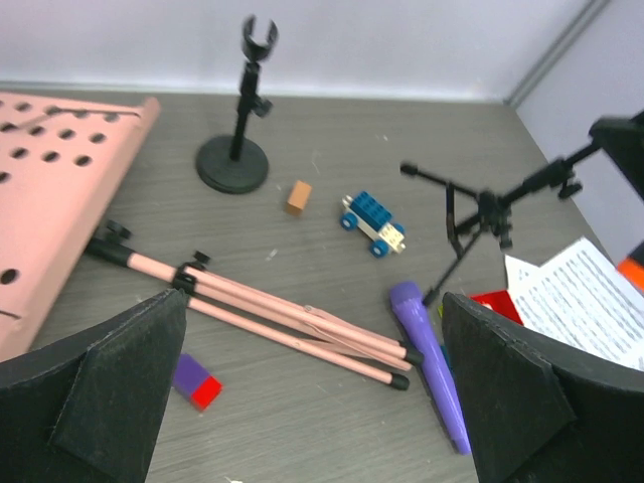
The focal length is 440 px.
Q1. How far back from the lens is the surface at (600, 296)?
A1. I'd say 78.1 centimetres.

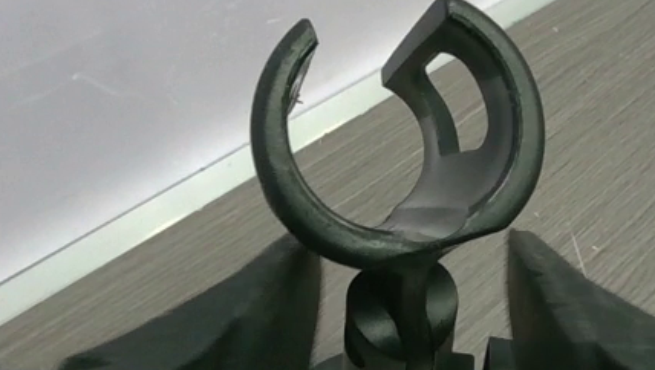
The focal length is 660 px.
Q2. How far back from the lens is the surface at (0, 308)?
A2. I'd say 33.5 centimetres.

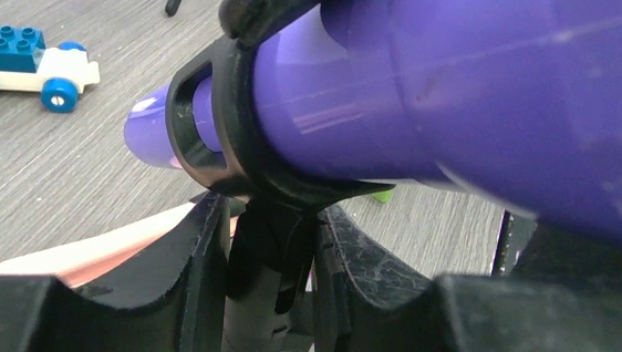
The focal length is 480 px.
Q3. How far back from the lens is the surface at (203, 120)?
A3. I'd say 9.9 centimetres.

